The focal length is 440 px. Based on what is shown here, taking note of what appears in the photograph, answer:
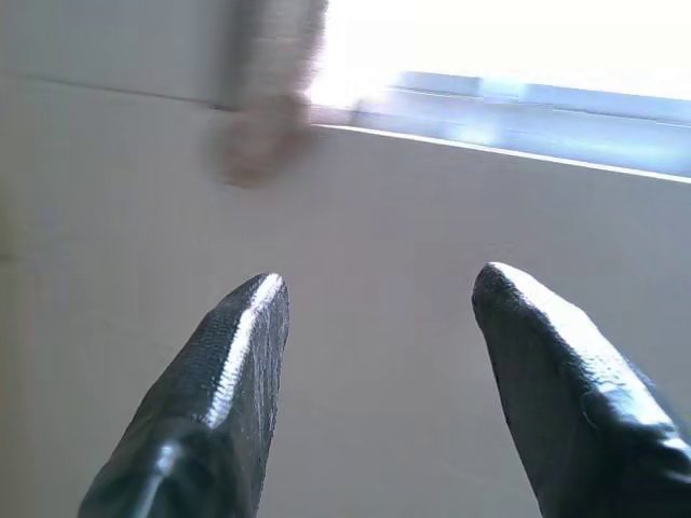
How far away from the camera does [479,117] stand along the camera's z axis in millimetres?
381

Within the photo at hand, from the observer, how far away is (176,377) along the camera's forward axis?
6.3cm

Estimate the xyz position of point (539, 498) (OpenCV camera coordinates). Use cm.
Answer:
(3.2, 4.0, 7.2)

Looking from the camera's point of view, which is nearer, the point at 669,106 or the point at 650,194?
the point at 650,194

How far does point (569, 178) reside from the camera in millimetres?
286

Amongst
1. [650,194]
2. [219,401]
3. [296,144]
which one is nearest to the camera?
[219,401]

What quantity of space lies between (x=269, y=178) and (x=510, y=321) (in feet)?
0.958

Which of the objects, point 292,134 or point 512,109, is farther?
point 512,109

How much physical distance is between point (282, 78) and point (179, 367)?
0.276 m

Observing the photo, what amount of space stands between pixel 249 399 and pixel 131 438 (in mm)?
17

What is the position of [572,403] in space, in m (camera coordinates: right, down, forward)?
(0.032, 0.021, 0.061)

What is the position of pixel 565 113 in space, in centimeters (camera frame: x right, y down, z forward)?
(18.3, -11.5, 36.4)

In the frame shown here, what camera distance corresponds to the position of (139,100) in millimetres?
385

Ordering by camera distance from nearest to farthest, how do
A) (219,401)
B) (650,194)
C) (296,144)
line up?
(219,401) < (650,194) < (296,144)

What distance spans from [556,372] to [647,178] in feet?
0.882

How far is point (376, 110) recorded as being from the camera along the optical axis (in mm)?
410

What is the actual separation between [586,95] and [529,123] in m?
0.047

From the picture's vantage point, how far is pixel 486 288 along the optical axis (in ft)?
0.314

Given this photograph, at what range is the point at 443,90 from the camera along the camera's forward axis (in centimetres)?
39.1

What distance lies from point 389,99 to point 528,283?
34.9cm

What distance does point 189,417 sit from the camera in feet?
0.185

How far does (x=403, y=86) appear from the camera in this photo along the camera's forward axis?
1.315 ft

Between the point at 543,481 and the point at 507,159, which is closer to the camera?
the point at 543,481
